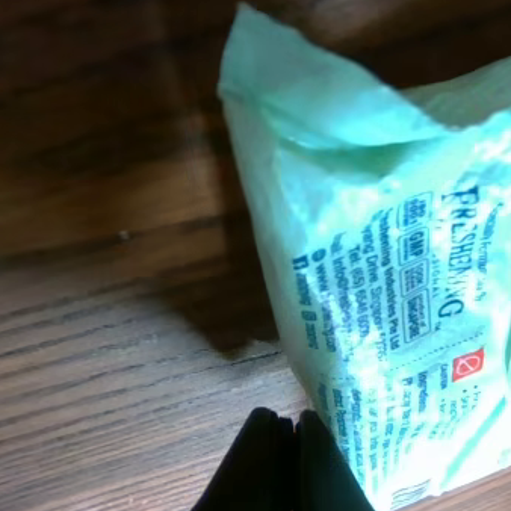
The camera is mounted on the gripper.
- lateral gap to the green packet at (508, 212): 27 millimeters right
